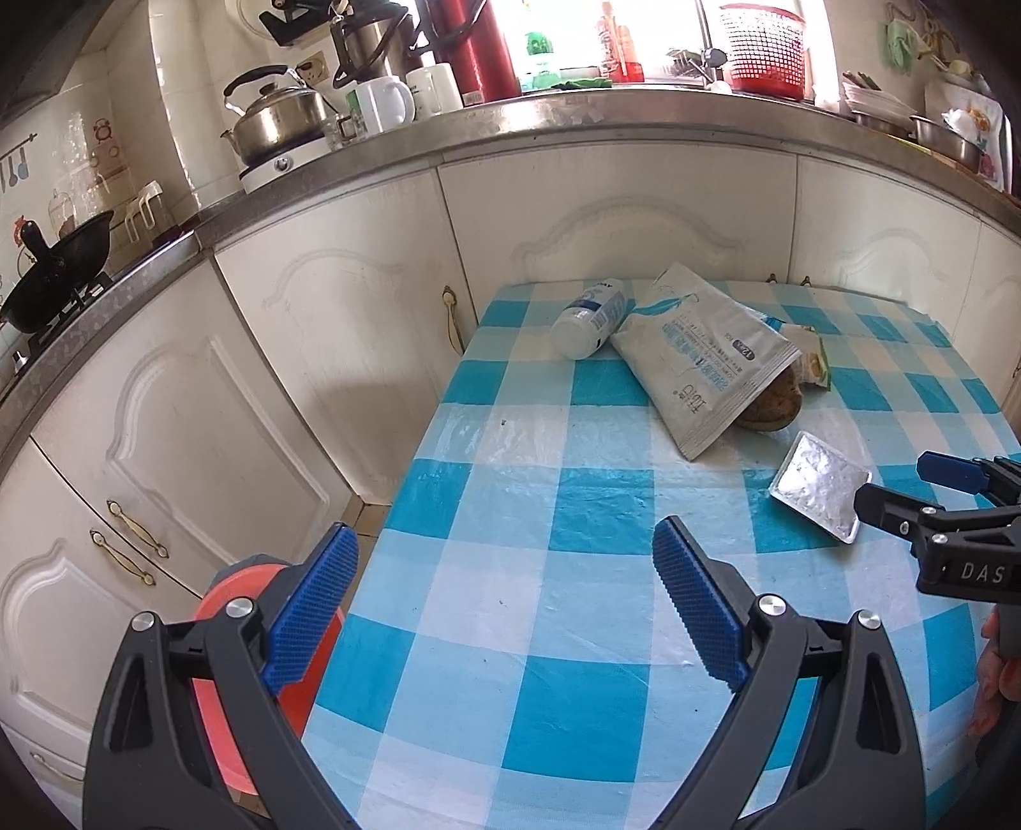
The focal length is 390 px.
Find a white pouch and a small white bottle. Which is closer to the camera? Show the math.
White pouch: at (693, 358), depth ≈ 23.3 cm
Small white bottle: at (588, 320), depth ≈ 28.5 cm
Depths: 23.3 < 28.5
Answer: white pouch
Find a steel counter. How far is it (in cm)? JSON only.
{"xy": [575, 122], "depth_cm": 28.8}
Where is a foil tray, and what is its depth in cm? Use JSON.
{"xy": [820, 489], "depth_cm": 16.8}
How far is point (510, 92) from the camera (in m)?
0.561
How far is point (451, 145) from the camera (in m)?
0.322
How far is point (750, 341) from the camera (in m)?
0.204
